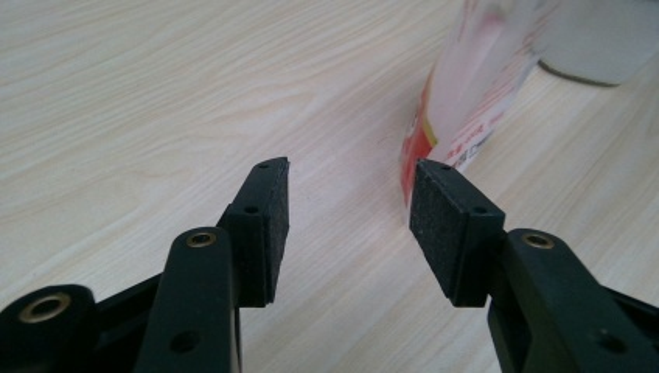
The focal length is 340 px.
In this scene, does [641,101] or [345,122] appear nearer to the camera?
[345,122]

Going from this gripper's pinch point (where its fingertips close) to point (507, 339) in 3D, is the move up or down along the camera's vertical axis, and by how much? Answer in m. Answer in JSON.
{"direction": "down", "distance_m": 0.023}

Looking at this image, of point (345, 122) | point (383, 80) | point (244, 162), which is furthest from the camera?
point (383, 80)

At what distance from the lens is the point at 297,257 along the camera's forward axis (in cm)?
16.9

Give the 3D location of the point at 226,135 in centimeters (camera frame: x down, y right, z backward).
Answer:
(-3.1, -6.3, -20.7)

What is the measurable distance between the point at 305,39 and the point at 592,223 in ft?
0.751

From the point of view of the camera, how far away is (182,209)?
17.9 centimetres

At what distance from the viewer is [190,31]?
259 mm

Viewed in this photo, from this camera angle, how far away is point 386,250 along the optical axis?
0.571 feet

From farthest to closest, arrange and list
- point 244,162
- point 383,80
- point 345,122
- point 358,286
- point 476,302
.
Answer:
point 383,80, point 345,122, point 244,162, point 358,286, point 476,302

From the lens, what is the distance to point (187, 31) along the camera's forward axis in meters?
0.259

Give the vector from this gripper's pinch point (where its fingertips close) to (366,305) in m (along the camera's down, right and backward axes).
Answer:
(0.048, 0.008, -0.045)

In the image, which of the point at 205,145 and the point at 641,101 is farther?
the point at 641,101

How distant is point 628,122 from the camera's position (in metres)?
0.238

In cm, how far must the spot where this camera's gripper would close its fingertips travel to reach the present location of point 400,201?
8.2

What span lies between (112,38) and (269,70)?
122 millimetres

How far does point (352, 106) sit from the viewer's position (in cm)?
22.7

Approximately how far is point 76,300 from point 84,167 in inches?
6.42

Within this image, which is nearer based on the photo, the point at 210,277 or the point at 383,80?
the point at 210,277

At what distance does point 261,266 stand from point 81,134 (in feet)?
0.606

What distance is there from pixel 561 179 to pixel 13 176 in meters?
0.317

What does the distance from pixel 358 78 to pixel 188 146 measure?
125mm

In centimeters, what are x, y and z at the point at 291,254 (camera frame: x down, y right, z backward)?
(3.4, -1.9, -17.0)

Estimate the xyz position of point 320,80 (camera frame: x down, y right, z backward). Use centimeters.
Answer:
(-7.6, -0.6, -23.9)

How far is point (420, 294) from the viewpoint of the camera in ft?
0.535

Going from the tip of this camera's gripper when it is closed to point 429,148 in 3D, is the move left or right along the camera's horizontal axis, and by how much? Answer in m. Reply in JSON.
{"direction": "right", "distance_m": 0.031}

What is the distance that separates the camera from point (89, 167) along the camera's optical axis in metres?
0.189
